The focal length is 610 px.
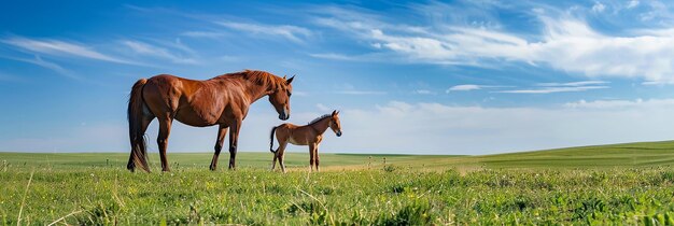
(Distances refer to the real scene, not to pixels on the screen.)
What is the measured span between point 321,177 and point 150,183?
12.9 feet

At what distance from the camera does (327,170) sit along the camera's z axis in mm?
20172

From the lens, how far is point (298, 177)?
47.8 feet

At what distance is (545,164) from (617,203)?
19517 mm

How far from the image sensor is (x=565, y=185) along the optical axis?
12602 mm

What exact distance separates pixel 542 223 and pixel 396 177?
8.66 m

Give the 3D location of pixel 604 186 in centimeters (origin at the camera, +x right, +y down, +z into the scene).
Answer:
(524, 145, 1202)

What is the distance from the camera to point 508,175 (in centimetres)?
1422

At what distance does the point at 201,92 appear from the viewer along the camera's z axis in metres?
16.4

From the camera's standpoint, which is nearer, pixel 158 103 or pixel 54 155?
pixel 158 103

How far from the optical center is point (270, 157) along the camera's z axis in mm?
43344

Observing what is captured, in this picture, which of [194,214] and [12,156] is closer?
[194,214]

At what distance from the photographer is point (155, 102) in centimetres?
1559

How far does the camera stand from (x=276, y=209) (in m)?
7.42

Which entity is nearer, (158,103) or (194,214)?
(194,214)

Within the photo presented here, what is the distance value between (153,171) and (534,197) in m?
10.1

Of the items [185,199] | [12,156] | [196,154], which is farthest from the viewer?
[196,154]

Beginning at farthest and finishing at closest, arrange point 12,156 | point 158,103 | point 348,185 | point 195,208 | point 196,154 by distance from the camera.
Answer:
point 196,154
point 12,156
point 158,103
point 348,185
point 195,208

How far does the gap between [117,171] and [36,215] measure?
21.1 ft

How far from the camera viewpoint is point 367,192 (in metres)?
11.6

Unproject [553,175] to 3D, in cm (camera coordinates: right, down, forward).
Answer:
(498, 145, 1409)

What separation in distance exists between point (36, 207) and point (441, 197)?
7.15 m

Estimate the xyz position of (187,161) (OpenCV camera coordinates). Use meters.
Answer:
(-8.47, 2.78, 34.84)
